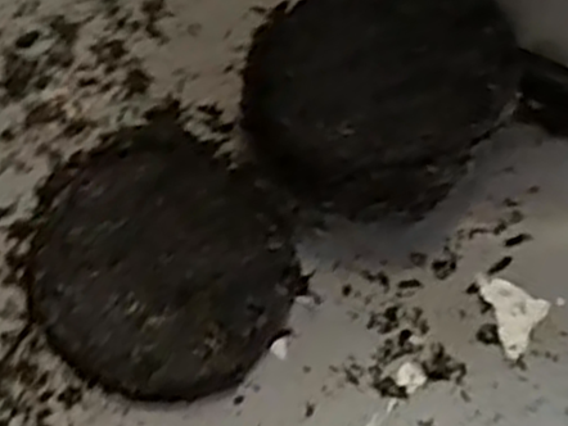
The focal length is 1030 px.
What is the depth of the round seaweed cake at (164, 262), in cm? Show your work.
Edges: (167, 123), (167, 401)
True size ~ 21.5 cm
Size in pixels = 401 - 123 = 278 px
Depth = focal length * true size / size in pixels = 1030 * 21.5 / 278 = 79.7 cm
